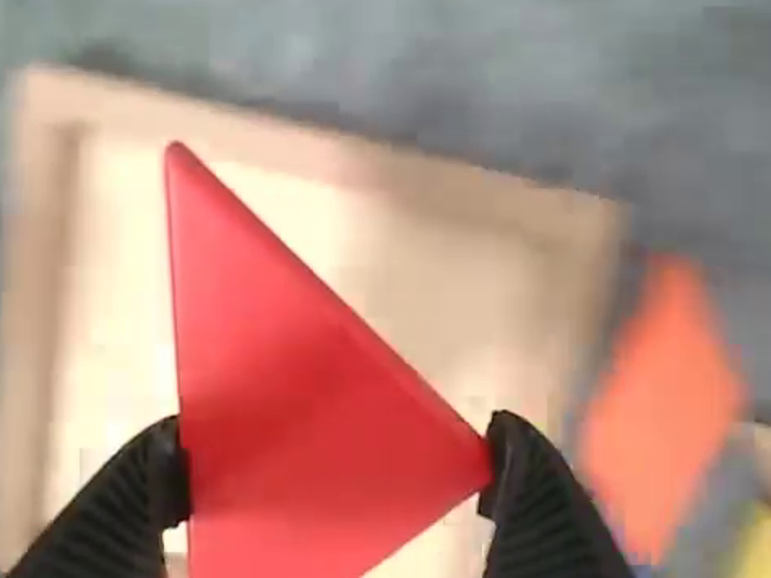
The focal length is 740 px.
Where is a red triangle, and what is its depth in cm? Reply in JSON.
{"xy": [267, 369], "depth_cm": 10.7}
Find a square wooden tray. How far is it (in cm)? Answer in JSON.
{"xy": [28, 351], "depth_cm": 17.0}
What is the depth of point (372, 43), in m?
0.152
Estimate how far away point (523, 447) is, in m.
0.112
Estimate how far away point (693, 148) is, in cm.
15.3
